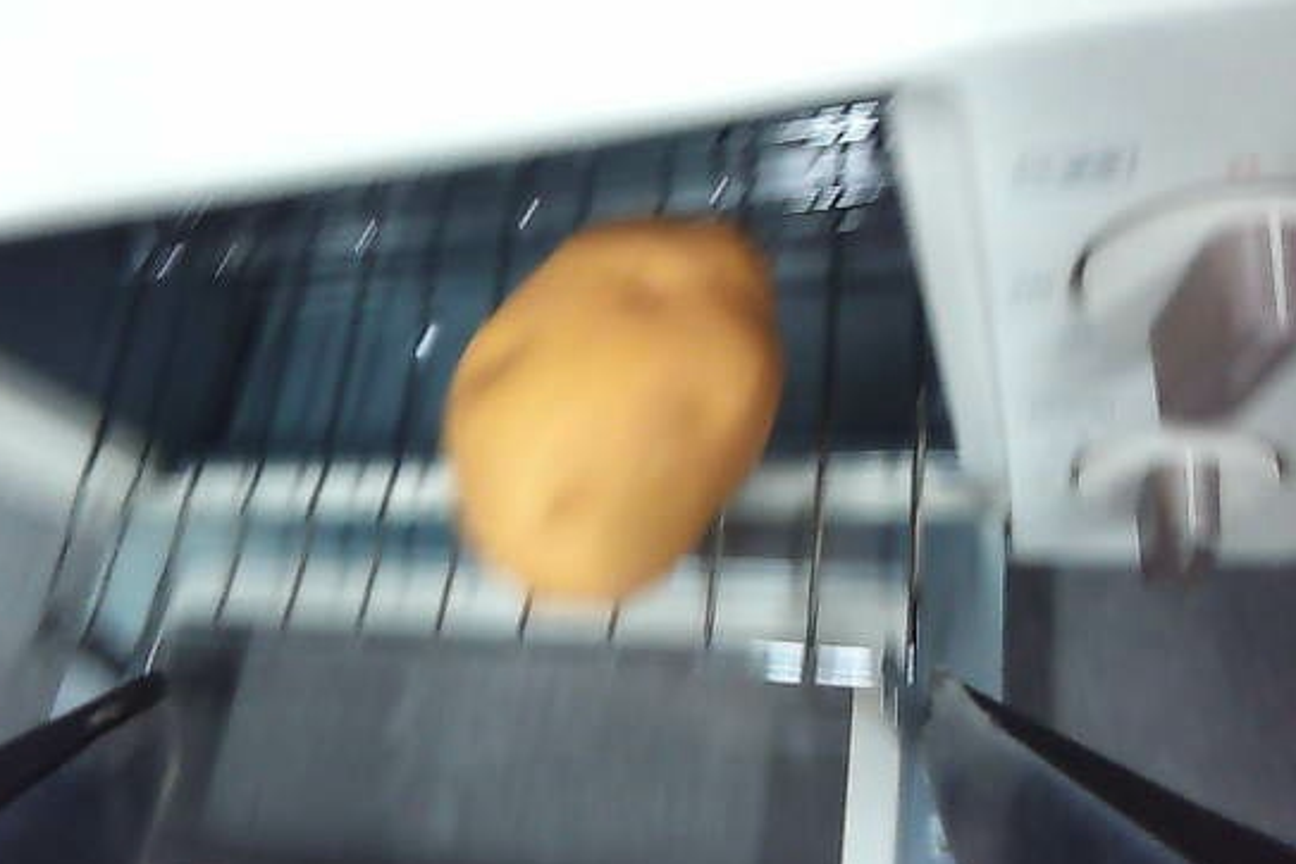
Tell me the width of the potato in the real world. about 3.3 inches
